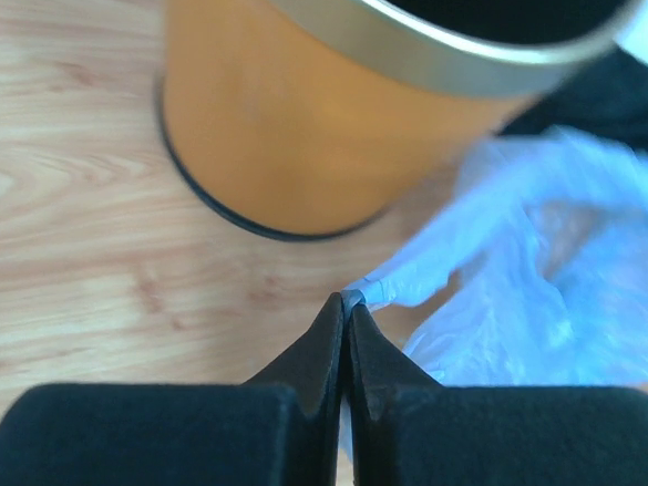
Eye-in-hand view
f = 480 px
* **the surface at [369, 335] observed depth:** 10.6 centimetres.
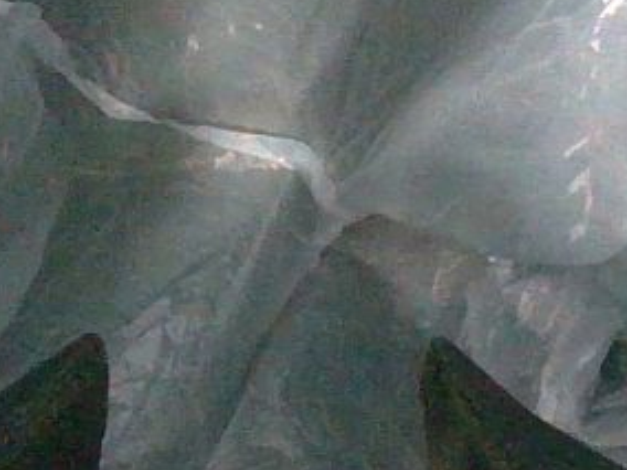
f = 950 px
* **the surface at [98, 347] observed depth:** 13.7 centimetres.
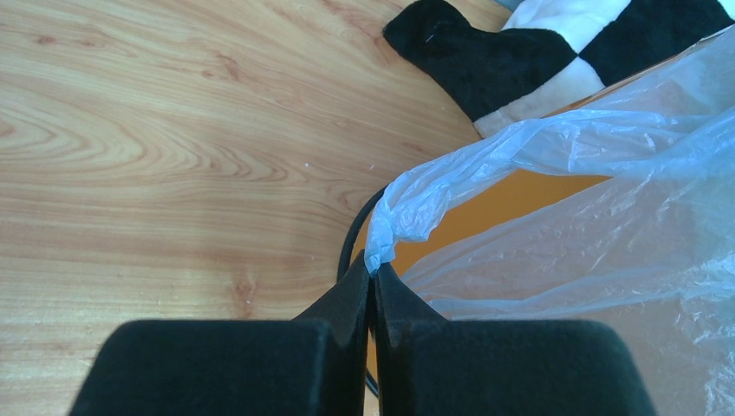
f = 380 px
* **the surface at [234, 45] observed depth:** 30.5 centimetres.
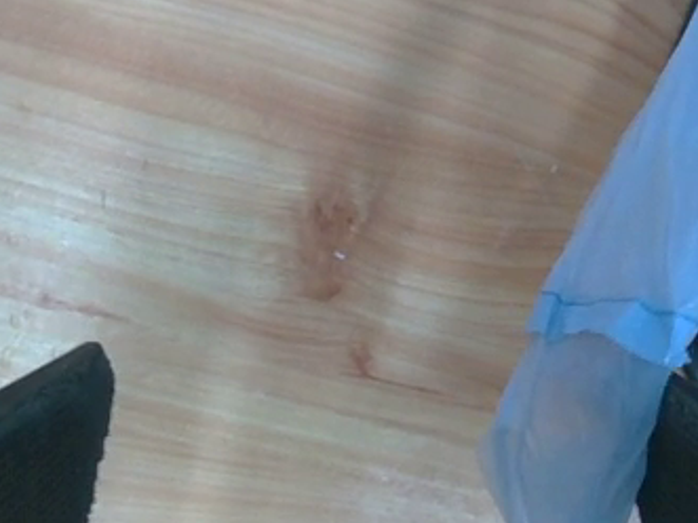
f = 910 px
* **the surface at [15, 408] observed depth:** 11.9 centimetres.
